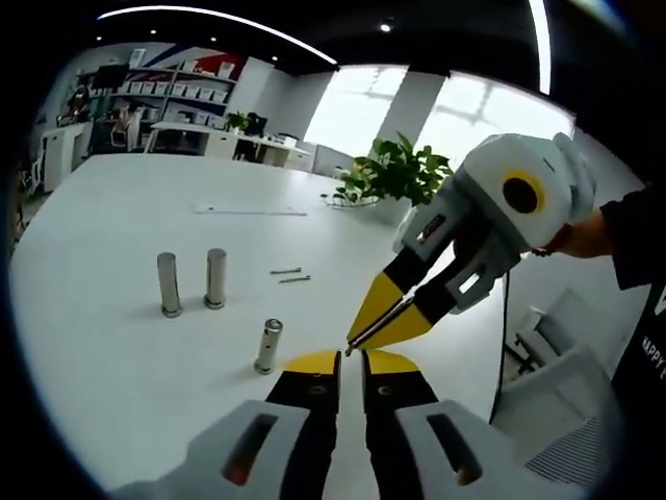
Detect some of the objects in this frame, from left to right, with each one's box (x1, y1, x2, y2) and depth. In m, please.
- white desk: [146, 122, 310, 168], 2.179 m
- metal cylindrical pin: [157, 252, 182, 318], 0.162 m
- white storage box: [195, 113, 209, 126], 3.248 m
- white storage box: [199, 88, 213, 101], 3.032 m
- metal cylindrical pin: [204, 248, 227, 309], 0.182 m
- white storage box: [212, 91, 228, 104], 3.322 m
- green potted plant: [224, 111, 249, 133], 2.520 m
- metal cylindrical pin: [254, 319, 283, 375], 0.165 m
- green potted plant: [331, 132, 453, 224], 0.768 m

